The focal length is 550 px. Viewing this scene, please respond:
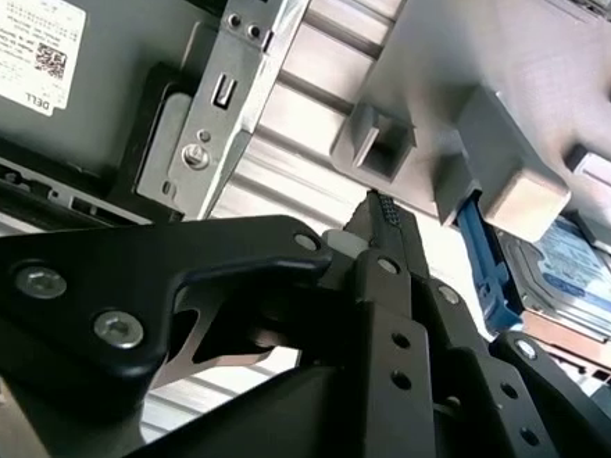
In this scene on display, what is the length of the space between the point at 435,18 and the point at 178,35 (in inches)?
7.36

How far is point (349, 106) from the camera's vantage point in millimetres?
361

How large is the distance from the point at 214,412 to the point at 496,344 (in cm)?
6.5

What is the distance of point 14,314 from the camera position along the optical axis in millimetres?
71

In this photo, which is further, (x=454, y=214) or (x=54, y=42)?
(x=454, y=214)

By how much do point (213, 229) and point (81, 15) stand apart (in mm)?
130

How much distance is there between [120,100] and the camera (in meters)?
0.21

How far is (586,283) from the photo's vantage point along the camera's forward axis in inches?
11.27

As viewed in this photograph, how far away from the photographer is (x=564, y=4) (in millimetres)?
297

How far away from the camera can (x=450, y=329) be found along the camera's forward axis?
0.11m

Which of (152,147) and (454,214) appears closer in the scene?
(152,147)

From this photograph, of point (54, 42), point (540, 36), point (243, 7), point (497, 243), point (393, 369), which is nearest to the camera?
point (393, 369)

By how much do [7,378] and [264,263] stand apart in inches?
1.77

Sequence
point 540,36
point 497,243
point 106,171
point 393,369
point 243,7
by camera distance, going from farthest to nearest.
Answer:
1. point 540,36
2. point 497,243
3. point 106,171
4. point 243,7
5. point 393,369

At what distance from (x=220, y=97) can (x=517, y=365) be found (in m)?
0.13

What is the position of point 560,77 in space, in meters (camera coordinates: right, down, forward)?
(0.157, -0.093, 0.332)

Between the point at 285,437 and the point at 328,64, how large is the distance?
30.7cm

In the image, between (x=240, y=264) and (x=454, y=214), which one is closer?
(x=240, y=264)

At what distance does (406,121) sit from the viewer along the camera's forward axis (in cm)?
35.6

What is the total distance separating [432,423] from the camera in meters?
0.07

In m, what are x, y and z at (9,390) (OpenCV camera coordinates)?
(-0.039, 0.021, 0.073)

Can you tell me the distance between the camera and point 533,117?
1.131 ft

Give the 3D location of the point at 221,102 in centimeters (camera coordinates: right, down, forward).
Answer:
(-2.8, -4.3, 19.2)
